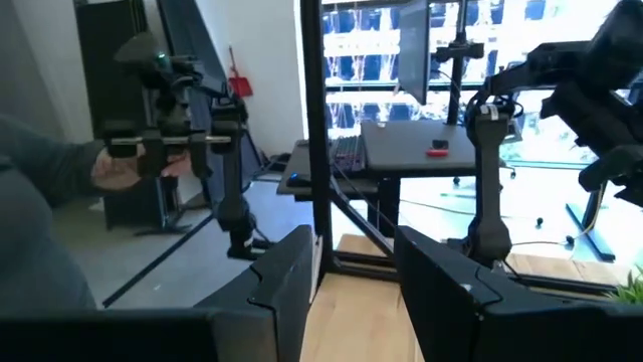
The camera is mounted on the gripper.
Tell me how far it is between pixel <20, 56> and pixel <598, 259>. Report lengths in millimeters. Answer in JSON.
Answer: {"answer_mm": 5037}
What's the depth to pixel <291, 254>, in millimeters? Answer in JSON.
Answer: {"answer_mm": 81}
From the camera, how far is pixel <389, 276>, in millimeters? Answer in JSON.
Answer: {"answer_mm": 800}
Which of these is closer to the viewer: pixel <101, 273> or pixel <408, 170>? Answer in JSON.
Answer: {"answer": "pixel <408, 170>"}
